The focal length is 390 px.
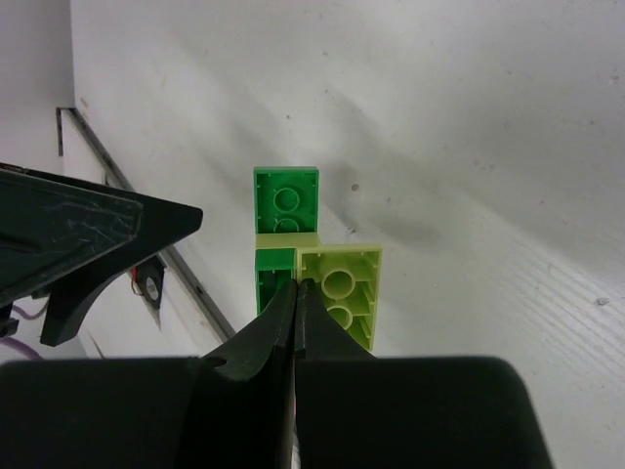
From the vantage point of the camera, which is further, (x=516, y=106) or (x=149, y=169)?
(x=149, y=169)

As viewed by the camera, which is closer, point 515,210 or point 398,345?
point 515,210

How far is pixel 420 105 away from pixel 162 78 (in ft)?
0.93

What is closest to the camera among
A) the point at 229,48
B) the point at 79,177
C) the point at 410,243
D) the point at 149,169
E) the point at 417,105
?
the point at 417,105

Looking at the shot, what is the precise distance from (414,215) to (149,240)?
5.85 inches

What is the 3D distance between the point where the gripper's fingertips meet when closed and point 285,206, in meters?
0.06

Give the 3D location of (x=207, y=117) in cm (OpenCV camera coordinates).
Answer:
(-9.1, -10.2, 32.7)

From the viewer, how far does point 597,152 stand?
140 mm

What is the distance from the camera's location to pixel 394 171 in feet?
0.67

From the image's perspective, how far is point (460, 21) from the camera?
16.4 cm

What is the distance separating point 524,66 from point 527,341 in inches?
4.61

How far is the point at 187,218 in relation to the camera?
0.22 meters

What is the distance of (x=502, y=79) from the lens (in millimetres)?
157

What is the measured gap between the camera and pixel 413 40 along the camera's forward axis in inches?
7.11

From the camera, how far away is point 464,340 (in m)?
0.20

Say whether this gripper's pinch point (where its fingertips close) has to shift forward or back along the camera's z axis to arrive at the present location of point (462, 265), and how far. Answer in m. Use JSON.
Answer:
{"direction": "forward", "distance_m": 0.039}

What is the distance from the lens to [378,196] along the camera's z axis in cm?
21.6

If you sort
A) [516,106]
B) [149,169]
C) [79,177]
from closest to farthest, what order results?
[516,106] → [149,169] → [79,177]

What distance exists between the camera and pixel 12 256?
13.0 cm

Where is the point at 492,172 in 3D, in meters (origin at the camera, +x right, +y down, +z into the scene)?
(0.078, -0.028, 0.168)

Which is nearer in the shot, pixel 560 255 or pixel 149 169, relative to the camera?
pixel 560 255

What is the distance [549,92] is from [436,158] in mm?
53

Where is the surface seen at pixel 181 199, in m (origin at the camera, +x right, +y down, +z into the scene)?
(-0.137, -0.039, 0.397)

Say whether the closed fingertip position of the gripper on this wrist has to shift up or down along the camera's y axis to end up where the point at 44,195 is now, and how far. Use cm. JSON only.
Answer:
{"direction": "up", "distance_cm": 3.3}

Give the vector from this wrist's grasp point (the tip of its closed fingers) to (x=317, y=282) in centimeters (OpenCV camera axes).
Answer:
(0.7, -0.1, 0.4)

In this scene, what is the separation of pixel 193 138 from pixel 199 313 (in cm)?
18.7

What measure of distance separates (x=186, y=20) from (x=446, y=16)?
0.24 m
